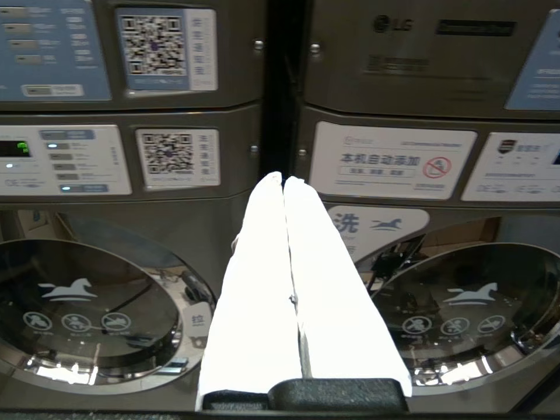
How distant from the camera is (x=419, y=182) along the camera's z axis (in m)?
0.530

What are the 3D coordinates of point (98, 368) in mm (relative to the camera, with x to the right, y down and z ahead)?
(-389, 342, 794)

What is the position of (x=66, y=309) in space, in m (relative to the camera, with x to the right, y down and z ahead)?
(-0.394, 0.184, 0.680)

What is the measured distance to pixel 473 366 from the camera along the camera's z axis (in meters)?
0.886

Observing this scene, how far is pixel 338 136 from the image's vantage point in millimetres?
484

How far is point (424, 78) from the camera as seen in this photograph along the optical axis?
43.6 cm

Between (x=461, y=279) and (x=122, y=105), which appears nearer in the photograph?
(x=122, y=105)

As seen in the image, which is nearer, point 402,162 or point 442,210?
point 402,162

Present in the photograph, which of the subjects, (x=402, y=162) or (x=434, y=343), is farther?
(x=434, y=343)

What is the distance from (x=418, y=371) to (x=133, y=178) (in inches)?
29.38

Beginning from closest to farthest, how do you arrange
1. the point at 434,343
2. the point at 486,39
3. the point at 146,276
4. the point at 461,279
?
1. the point at 486,39
2. the point at 146,276
3. the point at 461,279
4. the point at 434,343

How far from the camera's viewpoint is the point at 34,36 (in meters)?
0.372

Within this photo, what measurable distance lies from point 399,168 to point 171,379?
66.8 centimetres

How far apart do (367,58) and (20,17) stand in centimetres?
35.3

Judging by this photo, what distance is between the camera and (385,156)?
503 mm

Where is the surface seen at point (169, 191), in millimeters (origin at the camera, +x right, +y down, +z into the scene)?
(-152, -26, 521)

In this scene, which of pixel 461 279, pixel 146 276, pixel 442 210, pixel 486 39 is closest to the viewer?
pixel 486 39

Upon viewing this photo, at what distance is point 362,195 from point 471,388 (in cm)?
69.2

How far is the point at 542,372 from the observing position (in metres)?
0.933

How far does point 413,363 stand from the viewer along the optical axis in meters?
0.861

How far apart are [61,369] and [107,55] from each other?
0.690 m

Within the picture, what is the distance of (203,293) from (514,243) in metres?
0.512

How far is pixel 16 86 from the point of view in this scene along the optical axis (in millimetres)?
401
